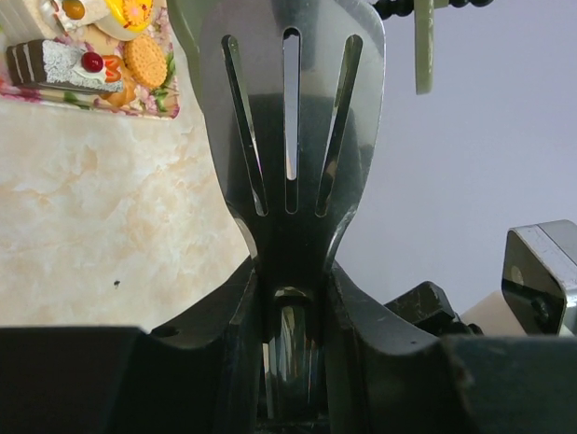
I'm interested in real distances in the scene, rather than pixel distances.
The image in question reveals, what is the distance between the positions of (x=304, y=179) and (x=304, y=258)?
24 millimetres

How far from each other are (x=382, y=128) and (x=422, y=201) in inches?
6.08

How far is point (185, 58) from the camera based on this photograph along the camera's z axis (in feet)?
1.378

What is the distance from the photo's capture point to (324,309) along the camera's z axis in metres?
0.116

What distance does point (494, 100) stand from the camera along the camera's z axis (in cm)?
60.2

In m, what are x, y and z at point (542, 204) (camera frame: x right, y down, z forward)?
(0.424, -0.020, 0.598)

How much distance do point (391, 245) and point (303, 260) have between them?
0.632 metres

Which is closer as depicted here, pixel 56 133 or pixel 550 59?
pixel 56 133

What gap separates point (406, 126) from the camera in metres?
0.663

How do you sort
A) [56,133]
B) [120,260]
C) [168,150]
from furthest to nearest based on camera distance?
[168,150], [120,260], [56,133]

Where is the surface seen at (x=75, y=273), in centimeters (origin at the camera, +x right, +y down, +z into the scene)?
(-16.4, 4.3, 27.9)

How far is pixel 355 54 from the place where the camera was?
3.60 inches

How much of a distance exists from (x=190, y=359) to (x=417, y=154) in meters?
0.679

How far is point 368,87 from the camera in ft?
0.310

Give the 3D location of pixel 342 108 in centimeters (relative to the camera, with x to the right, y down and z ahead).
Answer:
(1.4, -2.9, 9.6)

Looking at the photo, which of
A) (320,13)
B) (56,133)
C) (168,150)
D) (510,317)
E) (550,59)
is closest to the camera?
(320,13)

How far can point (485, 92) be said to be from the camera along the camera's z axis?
606 millimetres

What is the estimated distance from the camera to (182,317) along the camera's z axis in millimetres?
85

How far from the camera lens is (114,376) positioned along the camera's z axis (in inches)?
1.29

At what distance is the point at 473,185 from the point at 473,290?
7.68 inches

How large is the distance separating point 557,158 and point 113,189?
64.7 cm

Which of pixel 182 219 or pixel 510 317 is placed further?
pixel 182 219

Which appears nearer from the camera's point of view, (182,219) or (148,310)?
(148,310)
